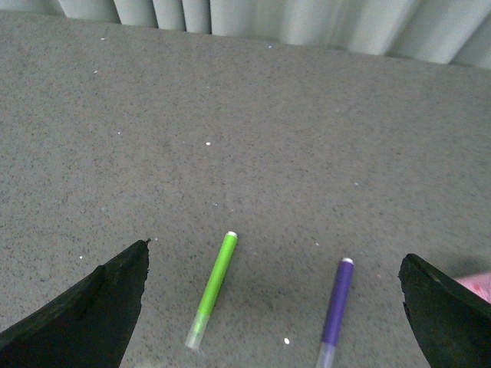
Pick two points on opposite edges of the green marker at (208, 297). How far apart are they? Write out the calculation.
Actual size ≈ 13.0 cm
Edges: (191, 347), (232, 233)
Size in the image = √((232 - 191)² + (347 - 233)²) = 121 px
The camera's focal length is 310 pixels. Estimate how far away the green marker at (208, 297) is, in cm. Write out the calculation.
Distance from the camera = focal length × actual size / size in the image = 310 × 13.0 / 121 = 33.3 cm
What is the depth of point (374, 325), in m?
0.34
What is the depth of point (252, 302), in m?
0.34
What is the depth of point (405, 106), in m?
0.49
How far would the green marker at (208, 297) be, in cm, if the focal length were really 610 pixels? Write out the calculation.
Distance from the camera = focal length × actual size / size in the image = 610 × 13.0 / 121 = 65.5 cm
